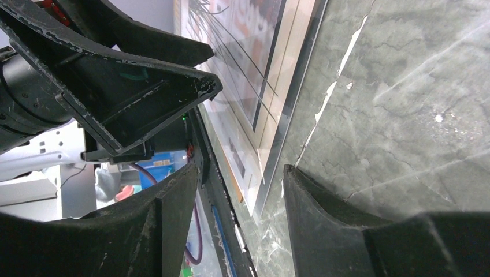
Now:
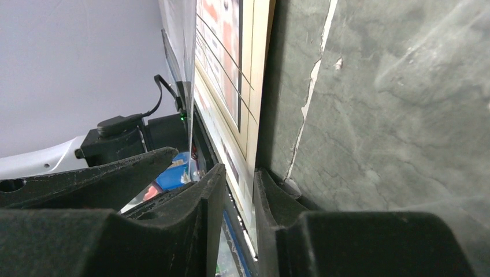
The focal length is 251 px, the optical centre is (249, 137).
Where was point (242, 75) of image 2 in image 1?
[267, 83]
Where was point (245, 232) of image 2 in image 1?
[236, 226]
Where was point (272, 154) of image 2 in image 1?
[281, 151]
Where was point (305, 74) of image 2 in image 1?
[323, 90]
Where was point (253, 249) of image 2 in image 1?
[243, 241]
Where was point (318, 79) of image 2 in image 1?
[332, 95]
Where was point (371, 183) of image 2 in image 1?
[363, 168]
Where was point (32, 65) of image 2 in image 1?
hidden
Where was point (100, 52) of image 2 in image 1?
hidden
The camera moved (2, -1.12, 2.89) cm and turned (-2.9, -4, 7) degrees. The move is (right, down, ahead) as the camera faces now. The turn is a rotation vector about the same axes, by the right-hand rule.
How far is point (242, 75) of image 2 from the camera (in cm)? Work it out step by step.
Same point in image 1: (267, 83)
Lens distortion: small
Without the rotation = (267, 83) rotated by (2.9, 4, -7) degrees = (277, 66)
Shift in x = 277 - 242 = 35 px
Pixels from centre = 277 - 249 = 28 px
Depth = (focal length · move right - pixels from centre · move ahead) / shift = (251 · 2 - 28 · 2.89) / 35 = (502 - 80.92) / 35 = 421.08 / 35 = 12.0 cm
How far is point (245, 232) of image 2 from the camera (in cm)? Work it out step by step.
Same point in image 1: (236, 226)
Lens distortion: small
Without the rotation = (236, 226) rotated by (2.9, 4, -7) degrees = (264, 212)
Shift in y = 212 - 232 = -20 px
Pixels from centre = 212 - 137 = 75 px
Depth = (focal length · move down - pixels from centre · move ahead) / shift = (251 · (-1.12) - 75 · 2.89) / (-20) = (-281.12 - 216.75) / (-20) = -497.87 / (-20) = 24.9 cm
